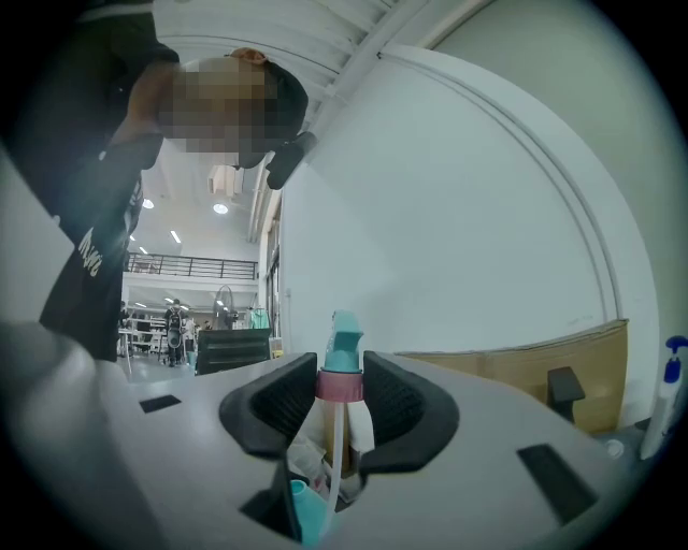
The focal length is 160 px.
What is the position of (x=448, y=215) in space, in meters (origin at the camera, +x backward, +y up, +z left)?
(-0.394, 0.156, -0.302)

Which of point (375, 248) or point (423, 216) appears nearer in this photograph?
point (423, 216)

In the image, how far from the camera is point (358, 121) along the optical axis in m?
0.797

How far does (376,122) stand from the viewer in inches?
25.88

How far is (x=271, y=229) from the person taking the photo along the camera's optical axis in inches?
238.89

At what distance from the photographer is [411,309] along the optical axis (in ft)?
1.577

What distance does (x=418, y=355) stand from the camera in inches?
16.69

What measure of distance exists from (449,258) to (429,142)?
0.411 meters

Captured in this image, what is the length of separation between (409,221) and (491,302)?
34.3cm

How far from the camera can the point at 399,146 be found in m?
0.543

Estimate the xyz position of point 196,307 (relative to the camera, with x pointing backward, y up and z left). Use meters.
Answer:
(-4.626, -1.328, 5.197)

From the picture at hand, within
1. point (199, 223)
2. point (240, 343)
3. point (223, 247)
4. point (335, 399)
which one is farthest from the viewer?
point (223, 247)

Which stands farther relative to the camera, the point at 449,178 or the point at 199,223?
the point at 199,223

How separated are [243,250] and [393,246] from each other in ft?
22.693

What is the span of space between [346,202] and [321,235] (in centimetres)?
32.6

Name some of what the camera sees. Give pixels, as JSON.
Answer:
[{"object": "dip tube", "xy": [335, 457]}]

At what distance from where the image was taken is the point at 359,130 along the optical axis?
2.565 ft

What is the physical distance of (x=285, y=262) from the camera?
2019 mm
